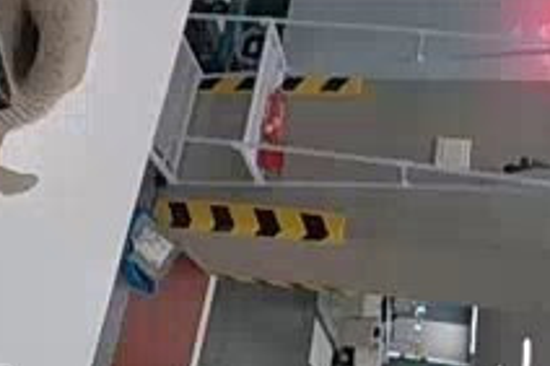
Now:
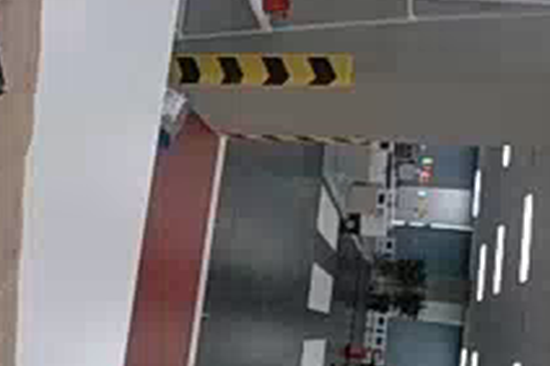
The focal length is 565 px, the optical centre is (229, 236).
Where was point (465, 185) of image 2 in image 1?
[462, 320]
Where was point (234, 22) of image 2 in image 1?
[229, 172]
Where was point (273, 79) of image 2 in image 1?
[265, 230]
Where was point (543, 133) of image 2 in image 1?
[540, 300]
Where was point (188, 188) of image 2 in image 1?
[171, 329]
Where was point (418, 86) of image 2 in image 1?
[412, 251]
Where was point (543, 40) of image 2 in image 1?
[538, 217]
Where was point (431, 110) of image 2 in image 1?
[426, 272]
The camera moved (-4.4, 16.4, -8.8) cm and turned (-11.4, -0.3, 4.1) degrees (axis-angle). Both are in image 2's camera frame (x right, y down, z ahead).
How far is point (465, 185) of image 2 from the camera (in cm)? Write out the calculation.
In image 1: (462, 320)
Lens distortion: small
With the camera's turn undone = (462, 320) rotated by (11.4, 0.3, -4.1) degrees = (465, 190)
Shift in y = 190 - 185 = 5 px, too small to triangulate
Depth by eye: about 1214.7 cm
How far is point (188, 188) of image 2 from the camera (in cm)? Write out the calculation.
In image 1: (171, 329)
Lens distortion: small
With the camera's turn undone = (171, 329) rotated by (11.4, 0.3, -4.1) degrees = (177, 220)
Shift in y = 220 - 188 = 32 px
Pixels from centre = 220 - 236 = -16 px
Depth = (focal length * move down - pixels from centre * move ahead) / shift = (565 * 16.4 - (-16) * (-8.8)) / 32 = (9266 - 140.8) / 32 = 9125.2 / 32 = 285.2 cm
